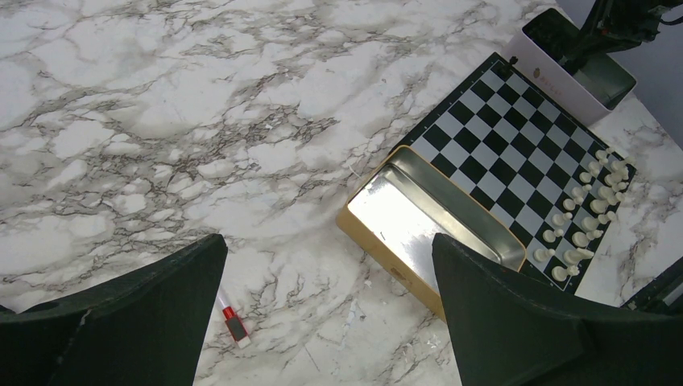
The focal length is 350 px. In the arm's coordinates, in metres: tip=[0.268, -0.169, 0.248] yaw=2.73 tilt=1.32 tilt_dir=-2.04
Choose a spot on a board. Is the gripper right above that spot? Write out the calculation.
Board: pixel (501, 140)
Going straight down, the gripper lands at: (288, 312)
Error right in the picture ≈ 0.281 m
Error up in the picture ≈ 0.234 m
Picture right, in the arm's axes = (cos(yaw), sin(yaw)) = (cos(2.73), sin(2.73)) = (-0.916, 0.400)
Picture up, in the arm's axes = (-sin(yaw), cos(yaw)) = (-0.400, -0.916)
Move = error right × picture right + error up × picture up = 0.281 × (-0.916, 0.400) + 0.234 × (-0.400, -0.916) = (-0.351, -0.102) m
New position = tip + move = (0.268, -0.169) + (-0.351, -0.102) = (-0.083, -0.271) m
Length of the move = √((-0.351)² + (-0.102)²) = 0.366 m
Lined up (within 0.02 m)? 0.366 ≥ 0.02, so no
